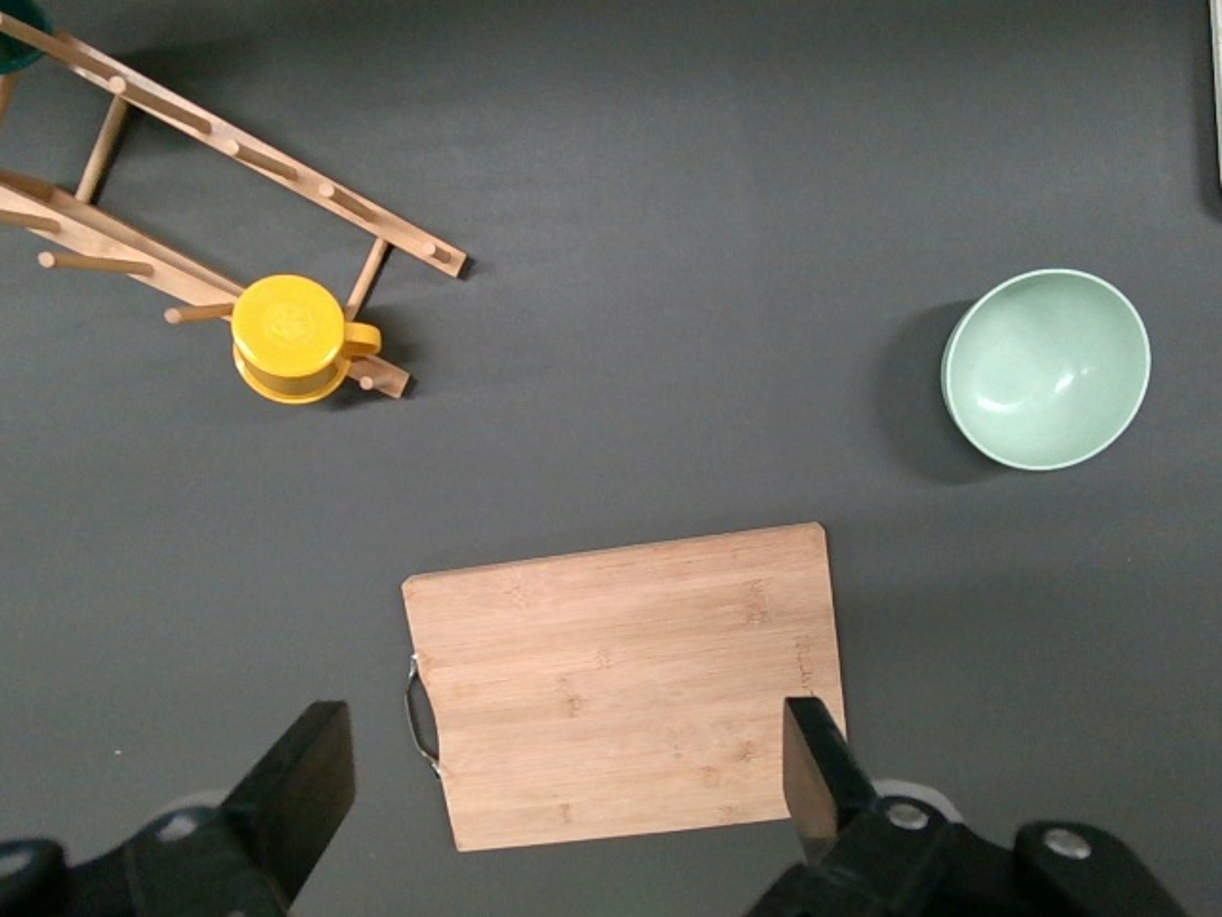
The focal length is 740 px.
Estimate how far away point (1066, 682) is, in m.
0.58
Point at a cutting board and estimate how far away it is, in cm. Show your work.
Position in the image: (608, 686)
Opposite edges: (435, 717), (838, 665)
Size in the image = sqrt((838 - 435)^2 + (717 - 665)^2) = 406 px
Physical size: about 32.5 cm
Depth = focal length * physical size / size in the image = 740 * 32.5 / 406 = 59.2 cm
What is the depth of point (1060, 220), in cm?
53.0
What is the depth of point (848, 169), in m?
0.53
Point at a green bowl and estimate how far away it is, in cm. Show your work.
Position in the image: (1045, 363)
Opposite edges: (979, 302), (1116, 438)
Size in the image = sqrt((1116 - 979)^2 + (438 - 302)^2) = 193 px
Physical size: about 13.0 cm
Depth = focal length * physical size / size in the image = 740 * 13.0 / 193 = 49.8 cm
